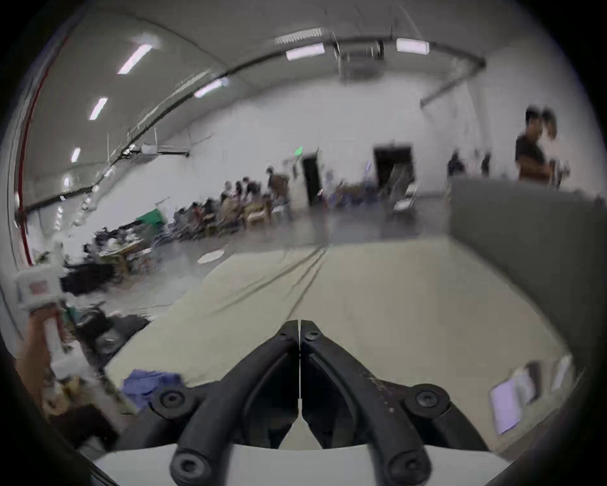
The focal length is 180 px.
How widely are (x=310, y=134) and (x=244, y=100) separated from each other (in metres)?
3.378

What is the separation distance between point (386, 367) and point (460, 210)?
123.9cm

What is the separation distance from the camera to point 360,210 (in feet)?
18.084

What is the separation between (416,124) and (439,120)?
1.155 metres

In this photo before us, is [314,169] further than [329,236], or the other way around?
[314,169]

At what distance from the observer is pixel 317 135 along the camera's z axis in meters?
6.216

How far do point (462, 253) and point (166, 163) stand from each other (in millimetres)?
11641

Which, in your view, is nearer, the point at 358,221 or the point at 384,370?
the point at 384,370

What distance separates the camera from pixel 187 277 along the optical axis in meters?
2.727

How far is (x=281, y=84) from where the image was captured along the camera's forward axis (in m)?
5.574

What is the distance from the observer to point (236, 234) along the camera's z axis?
16.621 feet

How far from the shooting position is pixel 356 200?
622.2cm

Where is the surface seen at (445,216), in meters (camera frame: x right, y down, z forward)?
(3.440, -0.649, 3.551)

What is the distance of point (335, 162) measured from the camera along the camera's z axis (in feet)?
21.266

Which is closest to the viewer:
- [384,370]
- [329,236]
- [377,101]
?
[384,370]

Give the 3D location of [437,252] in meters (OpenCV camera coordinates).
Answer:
(0.918, 0.062, 1.045)

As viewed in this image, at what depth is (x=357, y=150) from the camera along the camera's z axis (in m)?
6.168

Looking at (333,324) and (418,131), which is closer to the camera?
(333,324)

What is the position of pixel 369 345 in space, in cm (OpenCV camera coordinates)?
(22.6, 35.1, 54.4)

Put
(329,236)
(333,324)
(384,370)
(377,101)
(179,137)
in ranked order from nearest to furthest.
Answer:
(384,370) → (333,324) → (329,236) → (377,101) → (179,137)

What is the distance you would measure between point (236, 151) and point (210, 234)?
382.6 centimetres

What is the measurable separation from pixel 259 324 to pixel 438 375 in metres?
0.705

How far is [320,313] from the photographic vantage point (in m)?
0.753
